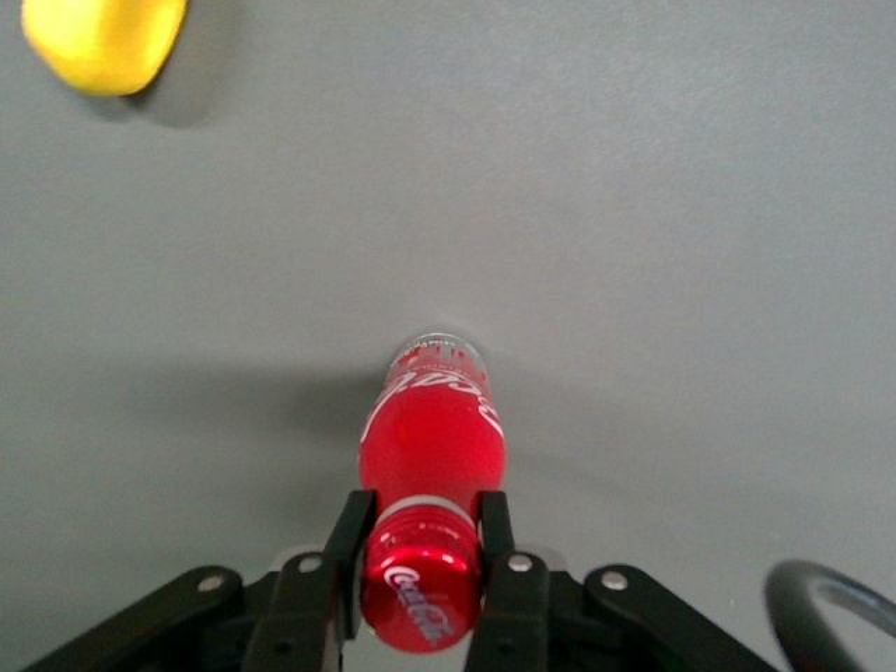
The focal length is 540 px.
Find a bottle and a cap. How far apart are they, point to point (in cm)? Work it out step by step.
Bottle: pixel (434, 437), depth ~ 16.0 cm
Cap: pixel (422, 581), depth ~ 11.1 cm
Difference across the image ~ 2.1 cm
Depth difference = 16.0 - 11.1 = 4.9 cm
Straight-line distance = sqrt(difference across the image**2 + depth difference**2) = sqrt(2.1**2 + 4.9**2) = 5.3 cm
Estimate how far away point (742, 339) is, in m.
0.300
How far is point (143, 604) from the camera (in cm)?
9.7
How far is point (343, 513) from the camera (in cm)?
13.6
